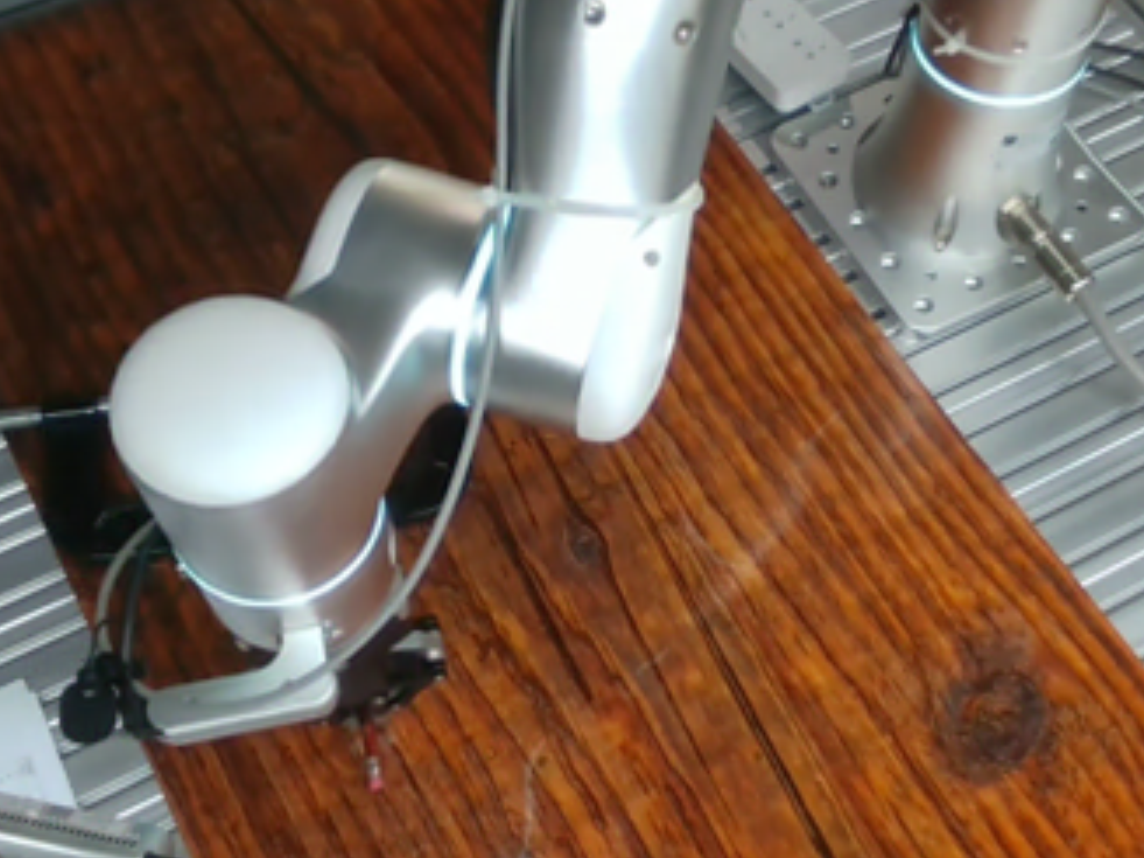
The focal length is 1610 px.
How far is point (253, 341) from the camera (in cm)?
61.9
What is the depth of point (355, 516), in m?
0.703
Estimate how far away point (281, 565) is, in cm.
69.0
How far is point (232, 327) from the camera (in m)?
0.621
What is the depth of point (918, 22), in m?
1.119
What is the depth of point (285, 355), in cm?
61.8
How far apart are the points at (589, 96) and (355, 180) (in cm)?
12.5
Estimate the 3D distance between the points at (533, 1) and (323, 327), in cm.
15.9
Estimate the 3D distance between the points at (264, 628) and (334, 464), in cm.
14.1
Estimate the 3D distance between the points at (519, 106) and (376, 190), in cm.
8.1
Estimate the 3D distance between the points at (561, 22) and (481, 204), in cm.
10.0
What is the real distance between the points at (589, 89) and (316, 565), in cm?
23.5
